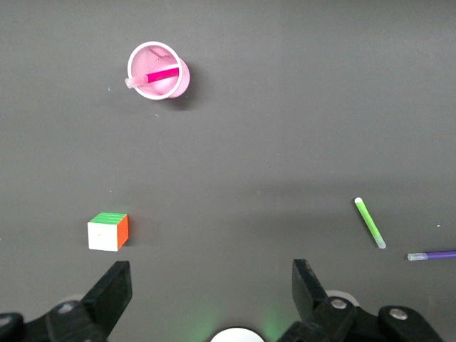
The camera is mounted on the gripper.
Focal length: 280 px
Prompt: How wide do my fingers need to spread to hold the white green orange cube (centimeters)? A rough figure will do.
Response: 8

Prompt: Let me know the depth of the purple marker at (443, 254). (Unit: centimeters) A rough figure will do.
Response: 61

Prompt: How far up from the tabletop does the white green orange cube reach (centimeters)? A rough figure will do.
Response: 6

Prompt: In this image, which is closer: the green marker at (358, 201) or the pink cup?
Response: pink cup

